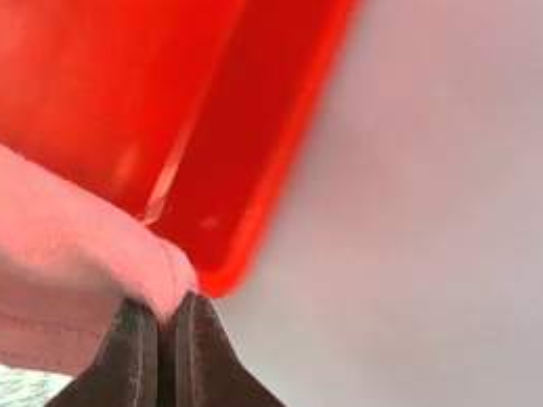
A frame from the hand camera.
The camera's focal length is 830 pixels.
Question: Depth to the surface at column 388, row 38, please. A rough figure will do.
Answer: ~41 centimeters

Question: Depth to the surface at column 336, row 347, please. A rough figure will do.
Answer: ~38 centimeters

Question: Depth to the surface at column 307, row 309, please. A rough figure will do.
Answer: ~39 centimeters

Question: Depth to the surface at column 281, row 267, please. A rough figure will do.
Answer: ~41 centimeters

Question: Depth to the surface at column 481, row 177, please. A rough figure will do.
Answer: ~35 centimeters

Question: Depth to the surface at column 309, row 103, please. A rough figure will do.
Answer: ~41 centimeters

